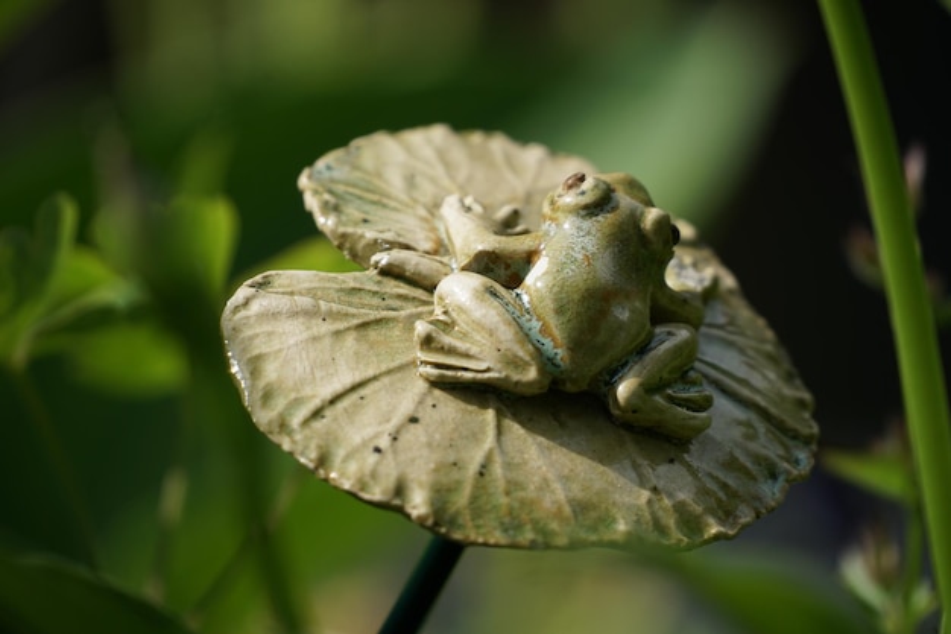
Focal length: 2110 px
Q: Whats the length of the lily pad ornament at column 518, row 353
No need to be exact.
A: 4 inches.
